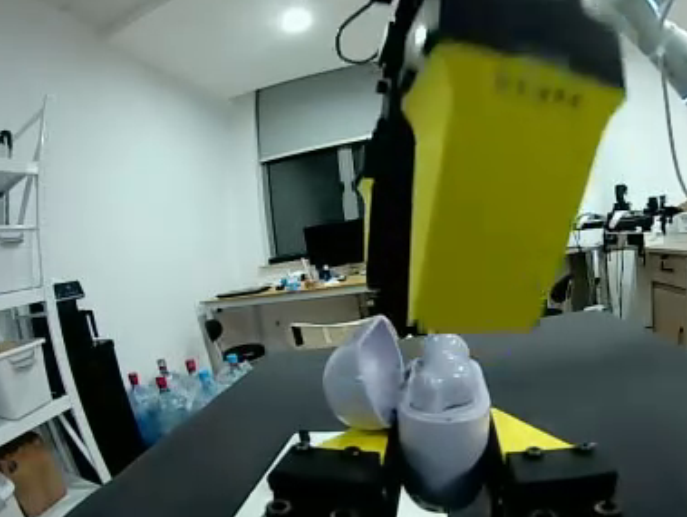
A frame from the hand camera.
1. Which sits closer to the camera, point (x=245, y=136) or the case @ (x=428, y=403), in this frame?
case @ (x=428, y=403)
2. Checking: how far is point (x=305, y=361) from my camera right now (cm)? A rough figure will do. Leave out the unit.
67
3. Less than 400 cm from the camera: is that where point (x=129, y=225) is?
yes
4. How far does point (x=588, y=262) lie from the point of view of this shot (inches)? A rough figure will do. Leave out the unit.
86
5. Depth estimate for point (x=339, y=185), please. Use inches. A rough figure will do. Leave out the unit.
128
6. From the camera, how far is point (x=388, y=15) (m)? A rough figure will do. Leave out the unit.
2.25
